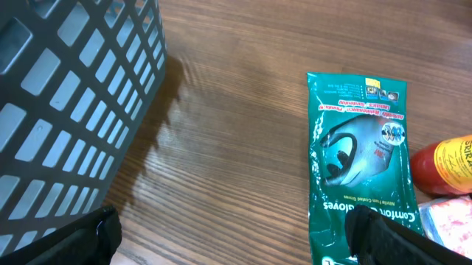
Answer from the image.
Question: Would shifting the teal packet @ [359, 157] to the right, in the camera's view, reduce its clearance from the red bottle @ [441, 162]?
A. yes
B. no
Answer: A

Question: Suppose a robot must pull the red bottle @ [441, 162], not push it, so it lines up with the image centre. Which side of the red bottle @ [441, 162] should the gripper hold, left or right?
A. right
B. left
Answer: B

Question: From the camera's perspective, should a hand pushing the teal packet @ [359, 157] sideways away from the gripper start on its left or right side?
A. right
B. left
Answer: B

